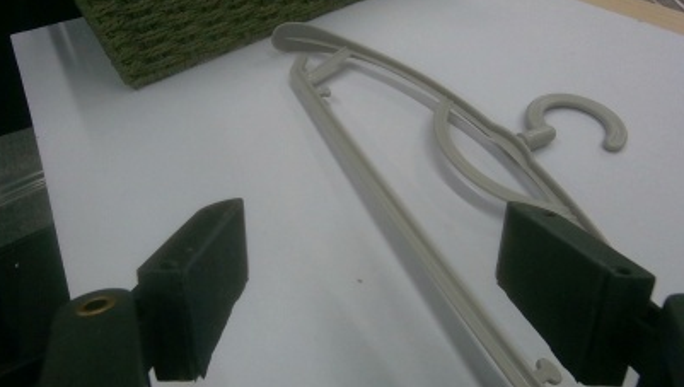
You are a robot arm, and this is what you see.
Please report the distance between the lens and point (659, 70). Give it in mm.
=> 296 millimetres.
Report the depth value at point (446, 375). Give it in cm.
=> 16.6 centimetres.
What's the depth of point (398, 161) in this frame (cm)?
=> 25.0 centimetres.
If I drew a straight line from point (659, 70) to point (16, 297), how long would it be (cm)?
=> 52.9 centimetres.
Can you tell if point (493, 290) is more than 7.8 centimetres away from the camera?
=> Yes.
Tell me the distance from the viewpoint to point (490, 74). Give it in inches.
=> 12.1 inches.
